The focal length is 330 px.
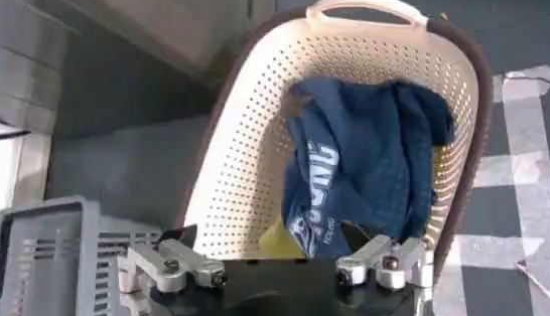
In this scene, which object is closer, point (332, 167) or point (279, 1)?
point (332, 167)

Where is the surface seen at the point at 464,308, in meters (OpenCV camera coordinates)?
(0.274, 0.218, 0.497)

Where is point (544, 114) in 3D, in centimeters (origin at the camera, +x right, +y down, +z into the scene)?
(38.9, -6.4, 49.8)

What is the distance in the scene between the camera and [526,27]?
527 millimetres

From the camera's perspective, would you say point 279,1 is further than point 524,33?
Yes

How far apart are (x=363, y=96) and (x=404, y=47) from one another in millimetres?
96

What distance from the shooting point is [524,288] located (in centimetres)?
47.4

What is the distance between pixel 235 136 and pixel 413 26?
29.0cm

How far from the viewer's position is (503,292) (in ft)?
1.58

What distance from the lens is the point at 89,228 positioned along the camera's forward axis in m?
0.55

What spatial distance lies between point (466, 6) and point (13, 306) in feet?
3.16

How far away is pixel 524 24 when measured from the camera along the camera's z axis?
1.735ft

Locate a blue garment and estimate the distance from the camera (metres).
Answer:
[358, 166], 0.481 metres

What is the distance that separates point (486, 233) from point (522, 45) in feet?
0.96

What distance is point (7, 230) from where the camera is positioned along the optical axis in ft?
2.03

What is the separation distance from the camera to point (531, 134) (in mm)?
501

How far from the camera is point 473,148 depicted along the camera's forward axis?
0.34m
